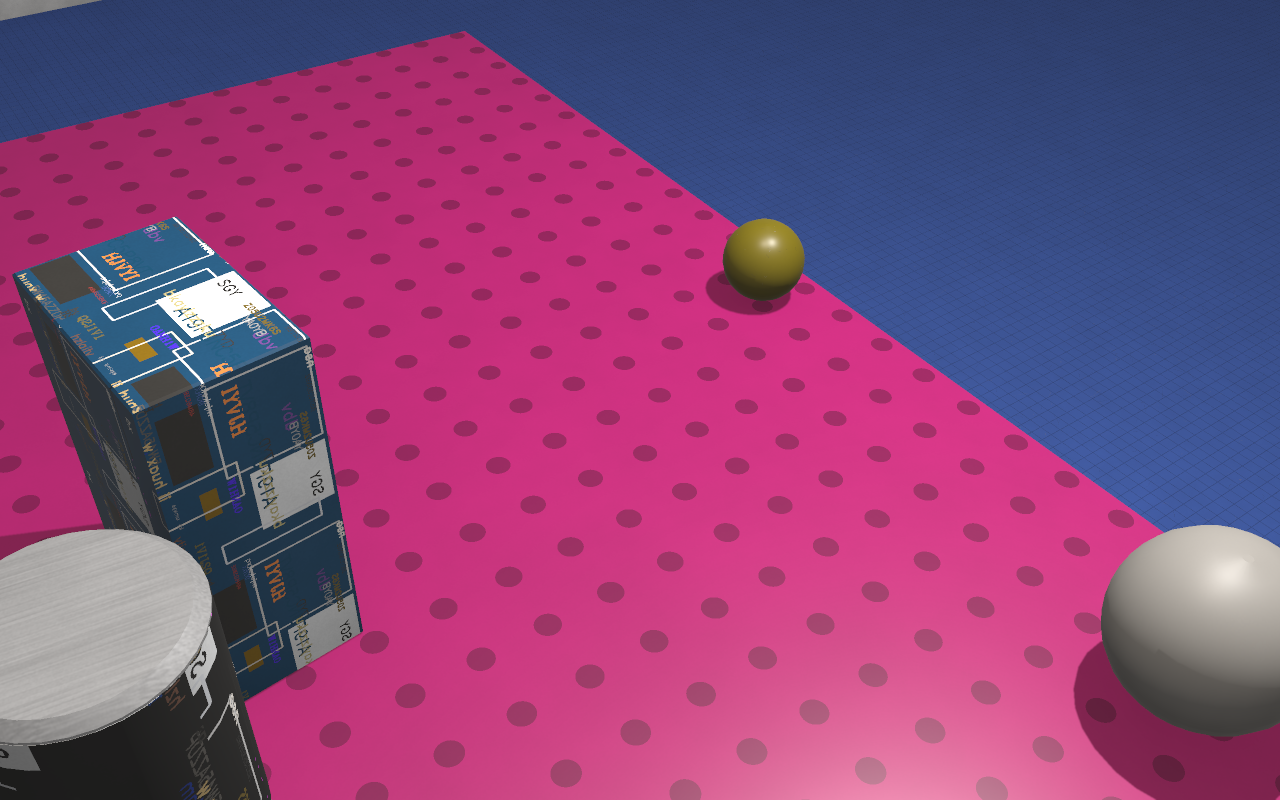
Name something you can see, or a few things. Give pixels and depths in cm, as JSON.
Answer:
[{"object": "ball", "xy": [763, 259], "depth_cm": 61.3}]

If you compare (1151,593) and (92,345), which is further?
(1151,593)

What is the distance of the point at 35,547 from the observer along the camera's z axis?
0.347 metres

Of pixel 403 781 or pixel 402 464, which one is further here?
pixel 402 464

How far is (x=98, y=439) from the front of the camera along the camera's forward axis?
0.401 m

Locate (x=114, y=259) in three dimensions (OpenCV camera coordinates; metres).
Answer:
(-0.175, -0.047, 0.402)

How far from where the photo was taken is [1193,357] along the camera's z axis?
1.644m

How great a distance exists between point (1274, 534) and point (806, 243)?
76.0 centimetres

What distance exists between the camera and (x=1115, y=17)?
8.350 feet

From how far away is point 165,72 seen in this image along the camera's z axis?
86.97 inches

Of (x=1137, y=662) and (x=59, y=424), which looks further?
(x=59, y=424)

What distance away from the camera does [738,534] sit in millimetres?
512

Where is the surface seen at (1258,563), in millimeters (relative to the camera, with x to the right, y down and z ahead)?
(208, 55, 407)

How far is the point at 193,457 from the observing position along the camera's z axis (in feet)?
1.204

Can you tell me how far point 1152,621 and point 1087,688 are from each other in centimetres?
5.6

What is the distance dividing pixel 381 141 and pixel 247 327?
415mm

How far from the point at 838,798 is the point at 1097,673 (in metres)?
0.120

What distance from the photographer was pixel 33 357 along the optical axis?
1.928ft
